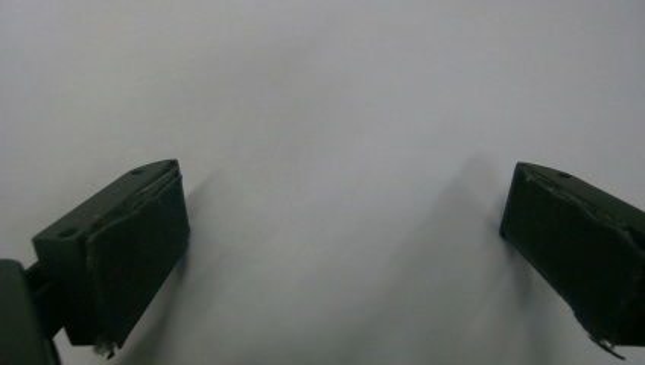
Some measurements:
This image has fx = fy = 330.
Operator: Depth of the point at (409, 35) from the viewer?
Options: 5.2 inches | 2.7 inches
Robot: 5.2 inches
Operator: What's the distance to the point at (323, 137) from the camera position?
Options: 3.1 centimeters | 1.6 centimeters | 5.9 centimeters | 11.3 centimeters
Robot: 11.3 centimeters
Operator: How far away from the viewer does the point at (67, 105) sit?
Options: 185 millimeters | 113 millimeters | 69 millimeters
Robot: 113 millimeters
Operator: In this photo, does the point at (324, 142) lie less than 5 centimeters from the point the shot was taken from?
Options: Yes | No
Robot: No
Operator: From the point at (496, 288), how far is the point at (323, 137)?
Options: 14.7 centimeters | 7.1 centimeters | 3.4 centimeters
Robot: 7.1 centimeters
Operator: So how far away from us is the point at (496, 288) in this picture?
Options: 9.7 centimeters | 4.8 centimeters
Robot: 9.7 centimeters
